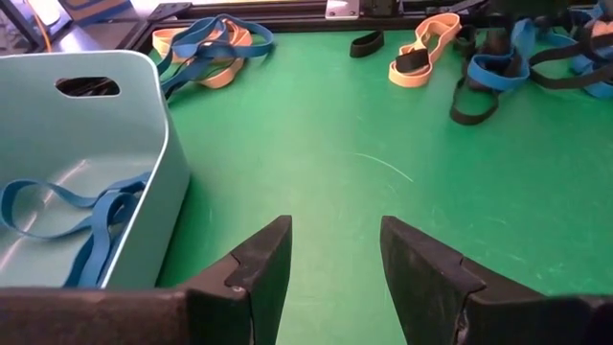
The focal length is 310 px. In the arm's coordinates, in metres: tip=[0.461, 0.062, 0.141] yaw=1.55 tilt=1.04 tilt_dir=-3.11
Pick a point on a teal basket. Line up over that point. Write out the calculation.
Teal basket: at (81, 143)
Spot straight below the gripper: (343, 329)
Offset right in the image ≈ -0.255 m
Offset up in the image ≈ 0.172 m
Image right, in the arm's axes = (cos(yaw), sin(yaw)) = (cos(1.55), sin(1.55)) = (0.021, 1.000)
Image up, in the arm's axes = (-sin(yaw), cos(yaw)) = (-1.000, 0.021)
Move = offset right * image right + offset up * image up = -0.255 * (0.021, 1.000) + 0.172 * (-1.000, 0.021) = (-0.177, -0.251) m
Goal = tip + move = (0.461, 0.062) + (-0.177, -0.251) = (0.284, -0.189) m
Length of the move = sqrt((-0.177)^2 + (-0.251)^2) = 0.307 m
Lined up before moving (within 0.02 m)? 0.307 >= 0.02, so no
